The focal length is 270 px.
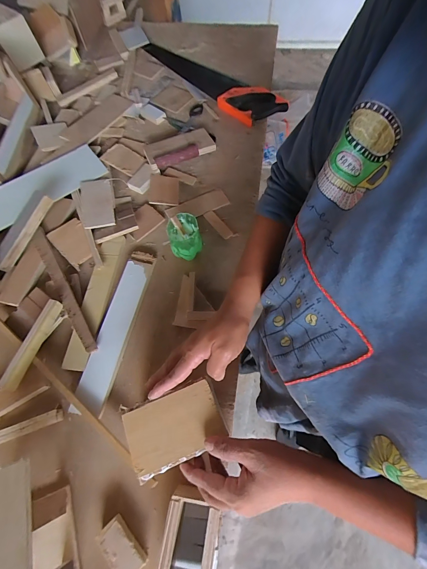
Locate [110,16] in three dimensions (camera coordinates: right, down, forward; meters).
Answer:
(-0.324, -0.844, 0.843)

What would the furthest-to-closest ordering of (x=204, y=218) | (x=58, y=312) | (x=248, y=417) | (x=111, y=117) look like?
(x=248, y=417) > (x=111, y=117) > (x=204, y=218) > (x=58, y=312)

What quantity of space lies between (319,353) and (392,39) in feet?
0.800

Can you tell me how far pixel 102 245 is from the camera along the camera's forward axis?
20.09 inches

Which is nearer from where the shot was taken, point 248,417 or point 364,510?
point 364,510

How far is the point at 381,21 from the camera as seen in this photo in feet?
0.568

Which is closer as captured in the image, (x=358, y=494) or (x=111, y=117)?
(x=358, y=494)

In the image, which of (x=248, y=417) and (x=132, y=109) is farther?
(x=248, y=417)

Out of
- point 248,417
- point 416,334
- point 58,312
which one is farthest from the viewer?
point 248,417

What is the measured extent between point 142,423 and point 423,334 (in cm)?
29.9

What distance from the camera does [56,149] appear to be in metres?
0.612

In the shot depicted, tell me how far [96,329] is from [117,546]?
0.287m

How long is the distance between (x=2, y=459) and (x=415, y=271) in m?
0.533

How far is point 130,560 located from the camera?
317mm

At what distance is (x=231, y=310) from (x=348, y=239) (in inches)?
6.51

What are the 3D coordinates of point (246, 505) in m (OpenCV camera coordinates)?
(0.033, 0.220, 0.266)

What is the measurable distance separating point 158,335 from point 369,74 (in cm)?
40.6

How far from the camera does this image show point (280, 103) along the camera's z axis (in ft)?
2.175

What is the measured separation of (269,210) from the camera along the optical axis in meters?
0.354

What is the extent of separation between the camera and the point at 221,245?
1.701ft

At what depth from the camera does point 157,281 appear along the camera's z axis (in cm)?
48.8

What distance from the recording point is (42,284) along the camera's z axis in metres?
0.482

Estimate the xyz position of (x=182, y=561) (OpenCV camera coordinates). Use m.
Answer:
(-0.037, 0.336, 0.325)
